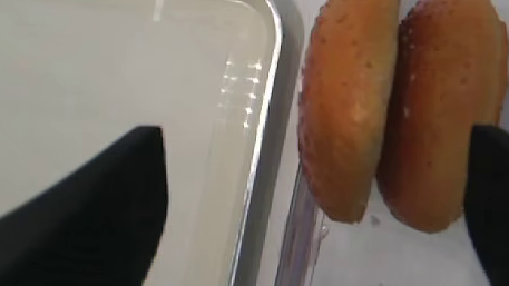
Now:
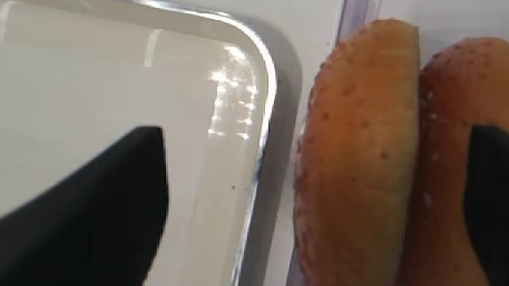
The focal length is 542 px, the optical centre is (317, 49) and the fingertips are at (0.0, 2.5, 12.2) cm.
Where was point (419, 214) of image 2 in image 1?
[399, 124]
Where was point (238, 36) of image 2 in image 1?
out of view
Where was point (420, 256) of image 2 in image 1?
[400, 159]
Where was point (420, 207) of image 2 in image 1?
[399, 118]
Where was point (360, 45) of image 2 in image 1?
out of view
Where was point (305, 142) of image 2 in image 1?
[307, 63]
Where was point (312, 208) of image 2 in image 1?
[312, 114]
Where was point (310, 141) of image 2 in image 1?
[311, 61]
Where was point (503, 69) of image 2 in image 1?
[469, 6]
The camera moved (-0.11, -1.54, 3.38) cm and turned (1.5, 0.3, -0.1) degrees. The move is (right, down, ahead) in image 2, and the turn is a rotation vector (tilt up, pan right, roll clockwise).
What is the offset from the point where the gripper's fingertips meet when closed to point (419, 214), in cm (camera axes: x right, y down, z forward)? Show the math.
Same point in image 1: (399, 124)
Lens distortion: small
With the camera's turn undone = (399, 124) rotated by (-1.5, -0.3, 0.1) degrees = (396, 139)
Parallax in y = 139 - 214 = -75 px
Pixels from centre = 139 - 49 = 90 px
Depth = (focal length * move down - pixels from centre * move ahead) / parallax = (542 * (-1.54) - 90 * 3.38) / (-75) = (-834.68 - 304.2) / (-75) = -1138.88 / (-75) = 15.2 cm
Right of the camera = (x - centre x) * depth / focal length = (419 - 317) * 15.2 / 542 = 2.9 cm
Down from the camera = (y - centre y) * depth / focal length = (214 - 49) * 15.2 / 542 = 4.6 cm
From the fingertips = (right, down, depth) - fingertips = (2.9, 4.6, 15.2) - (0.0, 2.5, 12.2) = (2.9, 2.1, 3.0) cm
Is that point where the fingertips would close? no
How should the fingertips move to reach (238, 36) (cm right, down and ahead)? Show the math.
Same point in image 1: out of view, so can't triangulate
Estimated depth: about 23.1 cm
Right of the camera = (x - centre x) * depth / focal length = (238 - 317) * 23.1 / 542 = -3.4 cm
Down from the camera = (y - centre y) * depth / focal length = (36 - 49) * 23.1 / 542 = -0.6 cm
From the fingertips = (right, down, depth) - fingertips = (-3.4, -0.6, 23.1) - (0.0, 2.5, 12.2) = (-3.4, -3.1, 10.9) cm
Is that point where the fingertips would close? no
